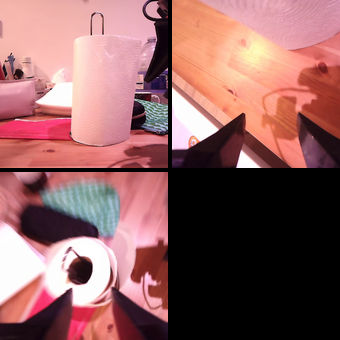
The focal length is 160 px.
Which of the spot at pixel (239,118) and the spot at pixel (305,39) is at the greater distance from the camera?
The spot at pixel (305,39)

Please estimate how far the spot at pixel (291,118) lies from the spot at pixel (305,39). No need to be exact.
Approximately 5 inches

What is the distance between the spot at pixel (224,117) and the spot at pixel (295,141), measured point to point? No need to be exact.
Approximately 6 inches

What distance is the spot at pixel (291,118) from the camera at? No need to be exact.
Approximately 9 inches

The spot at pixel (286,83) is how far from the camera? No need to be exact.
Approximately 10 inches

Looking at this photo, what's the depth of the spot at pixel (295,141)? No need to be exact.
Approximately 9 inches

What depth does the camera see the spot at pixel (331,81) at? No need to be exact.
Approximately 8 inches

